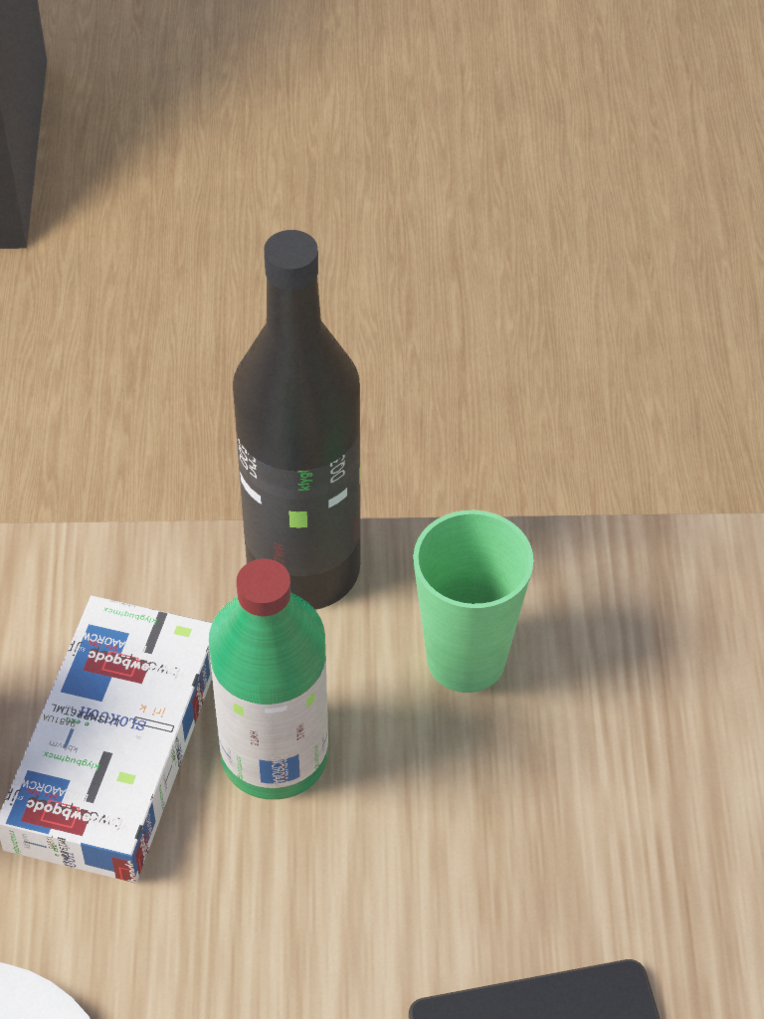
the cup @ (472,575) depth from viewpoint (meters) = 1.33
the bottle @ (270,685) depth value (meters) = 1.19
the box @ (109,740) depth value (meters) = 1.28
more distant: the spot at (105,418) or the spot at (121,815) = spot at (105,418)
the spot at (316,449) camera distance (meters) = 1.25
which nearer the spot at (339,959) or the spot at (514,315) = spot at (339,959)
